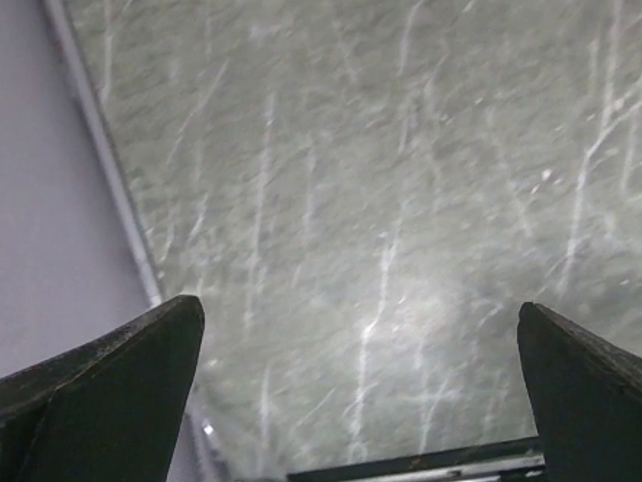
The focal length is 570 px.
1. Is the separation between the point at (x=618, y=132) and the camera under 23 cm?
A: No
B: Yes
A
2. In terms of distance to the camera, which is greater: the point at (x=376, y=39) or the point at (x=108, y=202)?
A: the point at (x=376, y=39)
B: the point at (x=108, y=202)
B
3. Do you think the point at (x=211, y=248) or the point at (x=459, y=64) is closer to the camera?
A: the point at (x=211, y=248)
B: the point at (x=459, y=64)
B
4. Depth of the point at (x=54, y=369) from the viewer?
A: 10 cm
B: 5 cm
A
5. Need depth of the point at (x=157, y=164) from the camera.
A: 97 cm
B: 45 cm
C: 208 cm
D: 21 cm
B
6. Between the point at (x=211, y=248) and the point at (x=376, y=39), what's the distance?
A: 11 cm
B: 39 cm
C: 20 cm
C
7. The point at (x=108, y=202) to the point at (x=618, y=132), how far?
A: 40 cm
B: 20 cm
A
